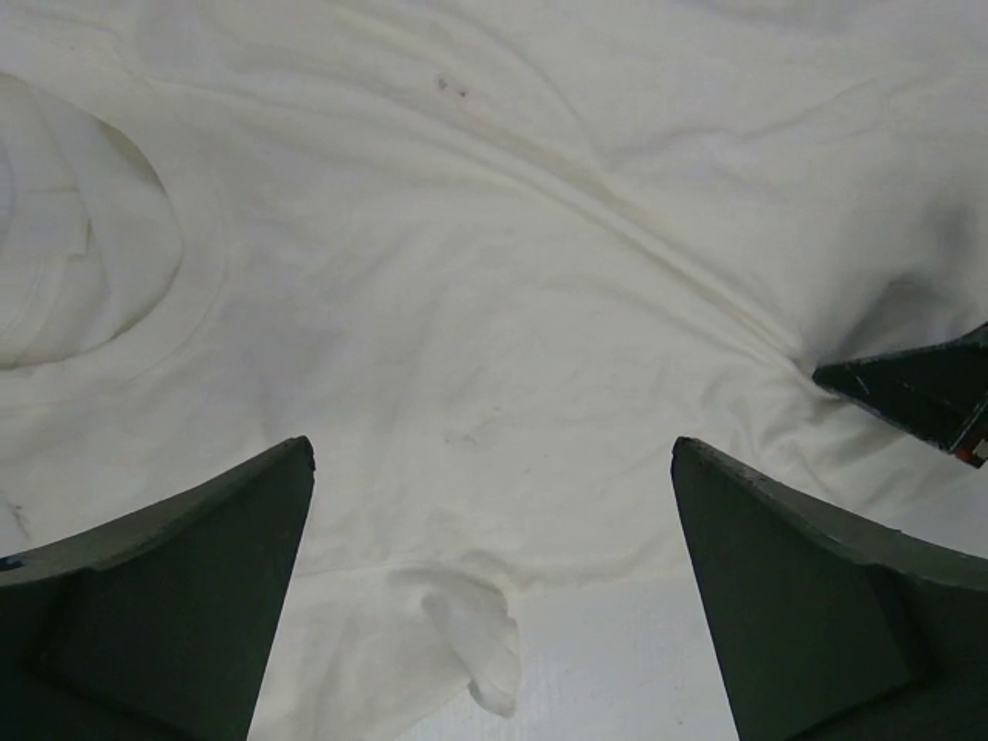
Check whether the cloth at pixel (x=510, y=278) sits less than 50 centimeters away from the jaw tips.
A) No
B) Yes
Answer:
B) Yes
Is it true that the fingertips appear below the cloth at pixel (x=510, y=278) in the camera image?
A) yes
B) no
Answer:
A) yes
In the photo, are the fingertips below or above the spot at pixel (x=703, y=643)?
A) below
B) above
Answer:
B) above
